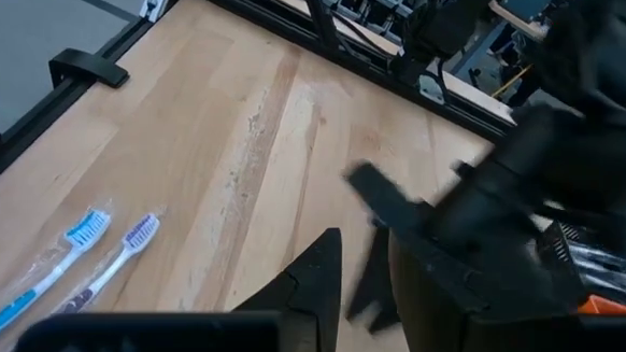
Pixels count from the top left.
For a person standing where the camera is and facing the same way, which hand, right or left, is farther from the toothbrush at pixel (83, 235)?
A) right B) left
A)
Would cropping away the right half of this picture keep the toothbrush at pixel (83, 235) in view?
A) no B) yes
B)
